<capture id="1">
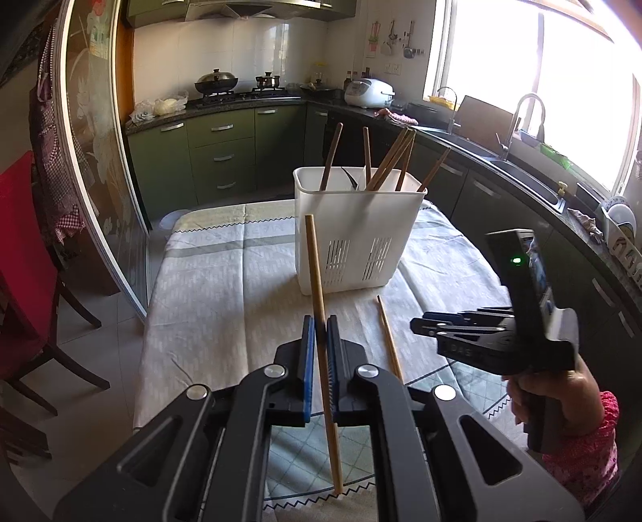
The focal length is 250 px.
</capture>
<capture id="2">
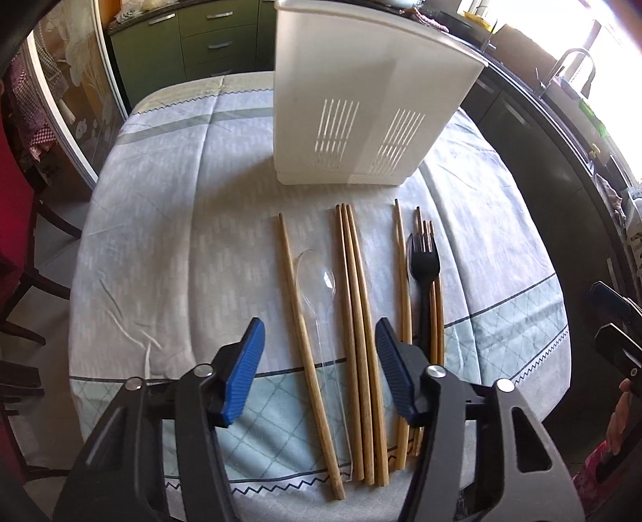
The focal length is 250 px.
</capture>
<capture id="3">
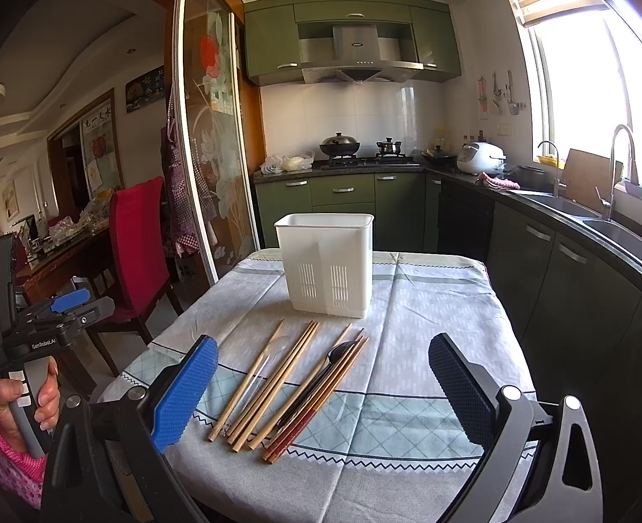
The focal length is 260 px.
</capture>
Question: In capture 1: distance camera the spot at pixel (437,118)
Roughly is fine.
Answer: 1.22 metres.

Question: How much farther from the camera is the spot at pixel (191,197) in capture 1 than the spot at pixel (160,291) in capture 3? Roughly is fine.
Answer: 0.35 metres.

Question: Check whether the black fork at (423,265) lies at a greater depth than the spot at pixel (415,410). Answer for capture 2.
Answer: Yes.

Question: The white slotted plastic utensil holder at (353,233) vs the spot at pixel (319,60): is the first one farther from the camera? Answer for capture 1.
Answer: No.

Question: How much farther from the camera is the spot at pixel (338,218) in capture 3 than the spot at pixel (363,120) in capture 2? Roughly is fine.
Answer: 0.25 metres.

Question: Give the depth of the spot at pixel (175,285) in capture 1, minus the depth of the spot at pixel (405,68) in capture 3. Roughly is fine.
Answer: -1.19 metres.

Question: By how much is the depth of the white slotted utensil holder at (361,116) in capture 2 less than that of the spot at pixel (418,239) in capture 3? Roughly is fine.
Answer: 1.85 metres.

